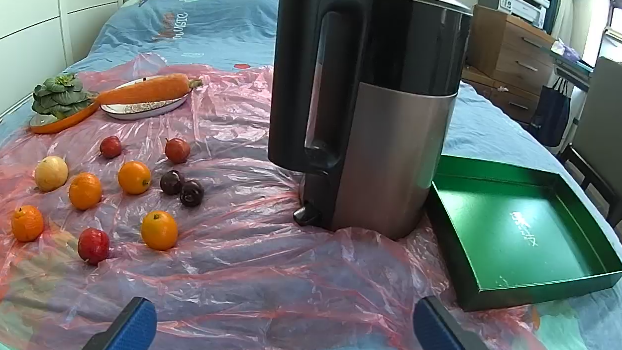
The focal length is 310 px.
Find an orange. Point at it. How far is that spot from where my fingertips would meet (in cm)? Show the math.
Where the fingertips would meet: at (286, 294), depth ~ 12.9 cm
Orange: at (159, 227), depth ~ 27.0 cm
Ahead = object depth - fingertip depth = 27.0 - 12.9 = 14.1 cm
Right of the fingertips ~ -11.8 cm
Down from the fingertips ~ -2.0 cm
Total distance = sqrt(ahead**2 + right**2 + down**2) = sqrt(14.1**2 + (-11.8)**2 + (-2.0)**2) = 18.5 cm
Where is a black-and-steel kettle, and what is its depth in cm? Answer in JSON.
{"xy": [369, 58], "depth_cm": 19.6}
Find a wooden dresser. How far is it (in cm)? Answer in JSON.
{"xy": [510, 67], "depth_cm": 126.5}
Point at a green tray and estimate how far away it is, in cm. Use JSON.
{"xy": [518, 238], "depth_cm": 29.8}
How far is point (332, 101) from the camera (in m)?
0.230
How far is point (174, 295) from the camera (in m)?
0.233
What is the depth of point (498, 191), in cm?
36.7
